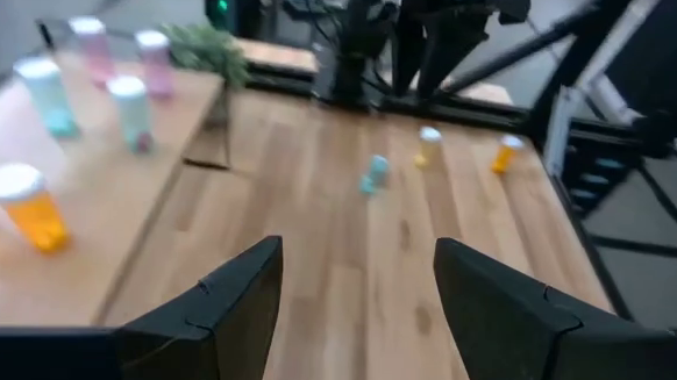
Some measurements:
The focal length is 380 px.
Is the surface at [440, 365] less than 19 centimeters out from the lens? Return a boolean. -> False
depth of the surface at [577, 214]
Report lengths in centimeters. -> 58.1 centimeters
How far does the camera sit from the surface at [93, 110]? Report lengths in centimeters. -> 35.8 centimeters
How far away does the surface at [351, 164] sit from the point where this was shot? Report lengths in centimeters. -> 58.2 centimeters
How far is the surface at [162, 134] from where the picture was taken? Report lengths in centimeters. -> 35.1 centimeters
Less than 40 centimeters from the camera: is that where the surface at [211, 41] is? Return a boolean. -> False
